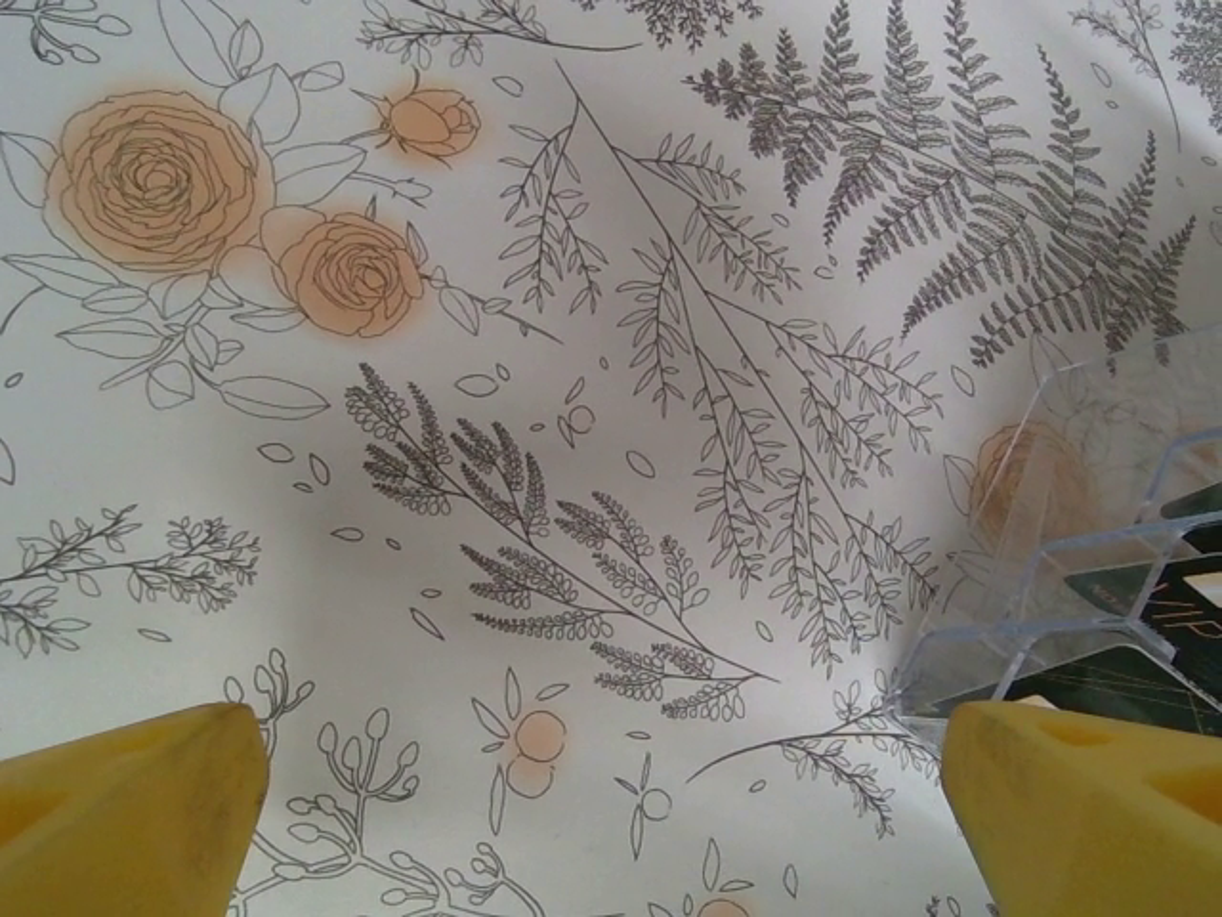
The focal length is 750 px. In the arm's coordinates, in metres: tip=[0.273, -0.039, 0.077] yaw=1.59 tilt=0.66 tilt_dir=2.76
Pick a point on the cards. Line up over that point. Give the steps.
Cards: pixel (1089, 692)
Where the gripper would land: (540, 669)
Error right in the picture ≈ 0.102 m
Error up in the picture ≈ -0.006 m
Picture right, in the arm's axes = (cos(yaw), sin(yaw)) = (cos(1.59), sin(1.59)) = (-0.019, 1.000)
Picture up, in the arm's axes = (-sin(yaw), cos(yaw)) = (-1.000, -0.019)
Move = error right × picture right + error up × picture up = 0.102 × (-0.019, 1.000) + (-0.006) × (-1.000, -0.019) = (0.004, 0.102) m
Target = tip + move = (0.273, -0.039) + (0.004, 0.102) = (0.277, 0.063) m
Distance to move = √(0.004² + 0.102²) = 0.102 m
Lined up before the move (within 0.02 m)? 0.102 ≥ 0.02, so no
